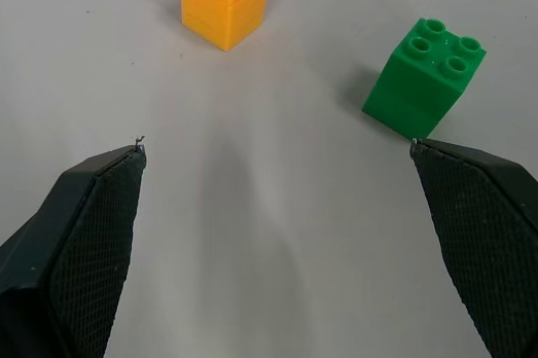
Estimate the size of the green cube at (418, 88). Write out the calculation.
Physical size ≈ 4.7 cm
Opposite edges: (393, 130), (451, 33)
Apparent size = sqrt((451 - 393)^2 + (130 - 33)^2) = 113 px
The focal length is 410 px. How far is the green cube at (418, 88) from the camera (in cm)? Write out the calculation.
Depth = focal length * physical size / apparent size = 410 * 4.7 / 113 = 17.1 cm
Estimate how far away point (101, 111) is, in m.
0.17
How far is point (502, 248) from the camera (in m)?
0.07
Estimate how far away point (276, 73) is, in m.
0.20
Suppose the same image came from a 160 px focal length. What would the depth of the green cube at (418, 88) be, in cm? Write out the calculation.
Depth = focal length * physical size / apparent size = 160 * 4.7 / 113 = 6.7 cm
